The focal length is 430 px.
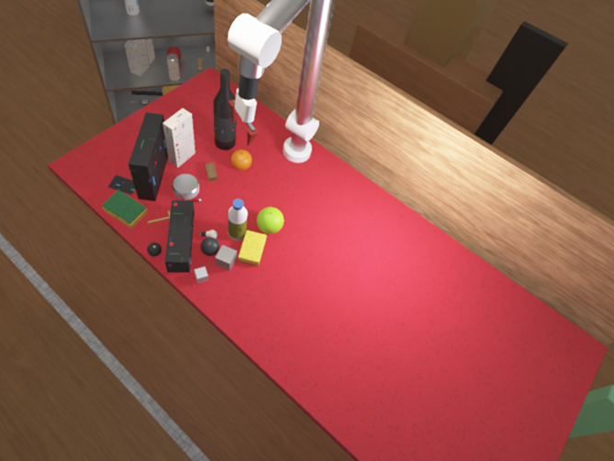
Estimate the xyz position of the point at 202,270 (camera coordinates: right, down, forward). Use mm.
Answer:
(-301, 114, 1218)

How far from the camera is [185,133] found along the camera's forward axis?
135.0cm

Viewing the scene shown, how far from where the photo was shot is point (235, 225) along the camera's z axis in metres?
1.25

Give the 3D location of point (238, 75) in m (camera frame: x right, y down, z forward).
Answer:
(-0.276, -0.615, 1.702)

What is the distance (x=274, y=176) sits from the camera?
1477mm

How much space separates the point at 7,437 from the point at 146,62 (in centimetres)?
181.6

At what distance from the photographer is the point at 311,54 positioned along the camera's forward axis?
1160 millimetres

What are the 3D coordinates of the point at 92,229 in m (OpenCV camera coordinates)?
(-1.045, -0.006, 2.033)

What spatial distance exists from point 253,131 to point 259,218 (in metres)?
0.34

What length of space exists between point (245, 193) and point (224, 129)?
0.732 feet

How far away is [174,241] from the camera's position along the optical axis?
3.980 feet

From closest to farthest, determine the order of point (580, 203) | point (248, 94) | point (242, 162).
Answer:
point (248, 94) → point (580, 203) → point (242, 162)

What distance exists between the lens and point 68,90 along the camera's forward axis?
2474 mm

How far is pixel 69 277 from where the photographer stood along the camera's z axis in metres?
1.89

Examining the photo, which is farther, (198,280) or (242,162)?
(242,162)

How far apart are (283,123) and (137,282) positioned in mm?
991

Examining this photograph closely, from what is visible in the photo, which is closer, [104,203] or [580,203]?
[580,203]

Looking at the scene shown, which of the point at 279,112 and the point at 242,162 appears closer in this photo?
the point at 242,162

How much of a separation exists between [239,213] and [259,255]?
0.479 ft

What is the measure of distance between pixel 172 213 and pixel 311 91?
544 mm

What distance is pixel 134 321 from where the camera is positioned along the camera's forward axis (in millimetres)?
1838

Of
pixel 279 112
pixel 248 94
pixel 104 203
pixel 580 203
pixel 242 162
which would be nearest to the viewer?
pixel 248 94

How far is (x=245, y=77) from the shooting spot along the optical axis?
3.071ft
